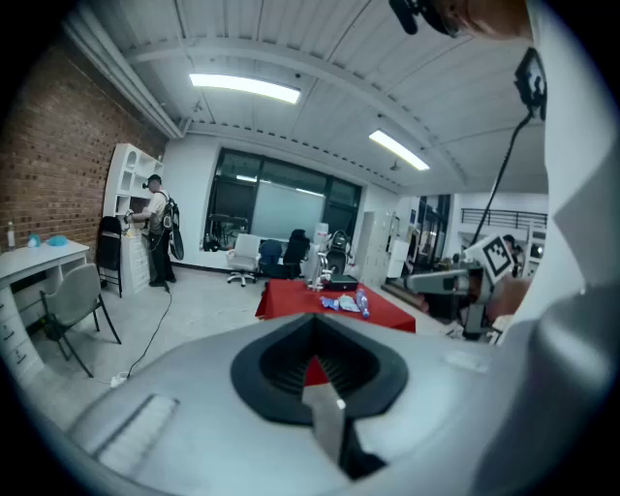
How far away from the viewer does the point at (x=210, y=145) sit? Roughly is fine. Reply in plain English. The point at (x=210, y=145) sits 7 feet from the camera.
How far away from the viewer does the point at (x=376, y=233) sit? Roughly is fine. Reply in plain English. The point at (x=376, y=233) sits 11 feet from the camera.
How far away from the viewer does the point at (x=391, y=168) sit? Roughly is fine. Reply in plain English. The point at (x=391, y=168) sits 7 feet from the camera.
How far away from the viewer does the point at (x=209, y=279) sit? Roughly is fine. Reply in plain English. The point at (x=209, y=279) sits 7 feet from the camera.
